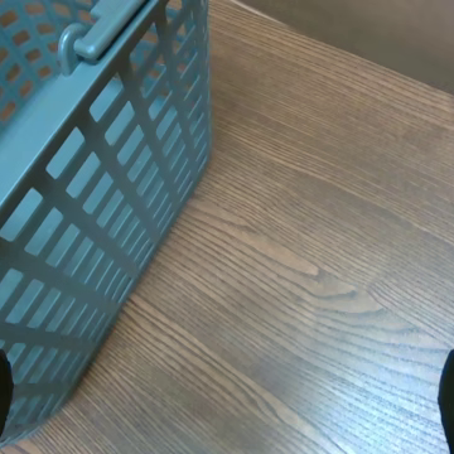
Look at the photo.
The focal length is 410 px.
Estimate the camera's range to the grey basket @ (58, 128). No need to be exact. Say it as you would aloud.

sixteen centimetres

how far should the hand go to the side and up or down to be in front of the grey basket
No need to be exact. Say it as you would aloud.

left six centimetres and up four centimetres

